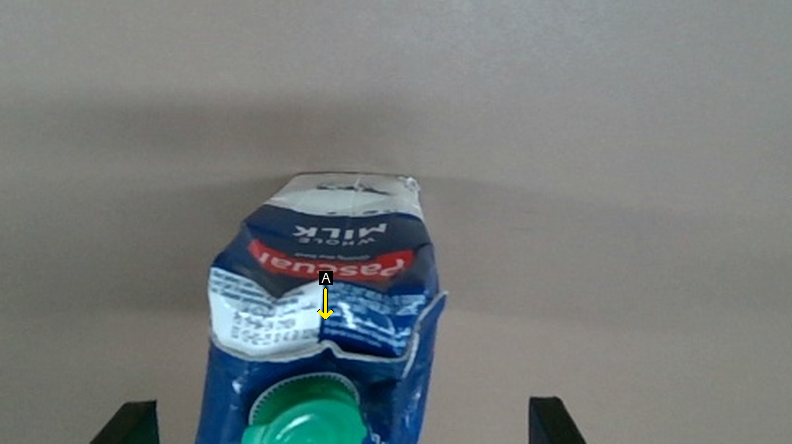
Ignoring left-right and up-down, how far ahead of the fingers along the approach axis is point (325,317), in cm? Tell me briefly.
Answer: Around 1.9 cm forward.
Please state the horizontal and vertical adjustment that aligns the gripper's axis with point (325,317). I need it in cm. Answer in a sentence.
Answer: Jog 0.6 cm left and 1.9 cm up.
